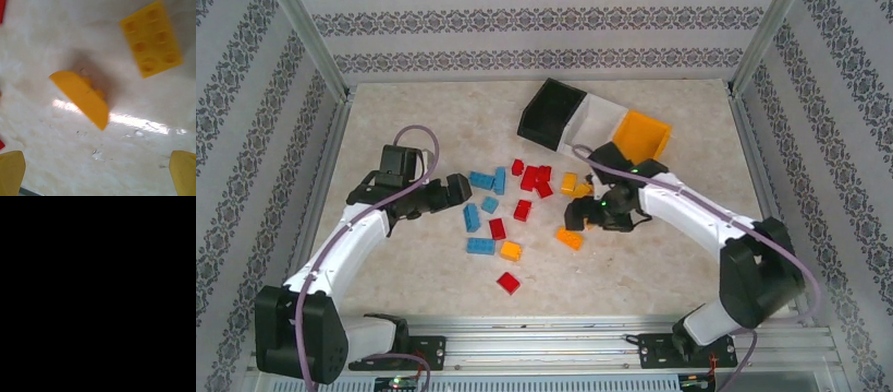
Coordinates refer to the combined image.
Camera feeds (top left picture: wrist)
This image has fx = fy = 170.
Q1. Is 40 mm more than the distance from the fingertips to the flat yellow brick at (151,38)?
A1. No

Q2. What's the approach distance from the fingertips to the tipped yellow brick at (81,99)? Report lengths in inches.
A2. About 2.2 in

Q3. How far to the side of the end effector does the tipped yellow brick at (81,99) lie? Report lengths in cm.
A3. Left 1.3 cm

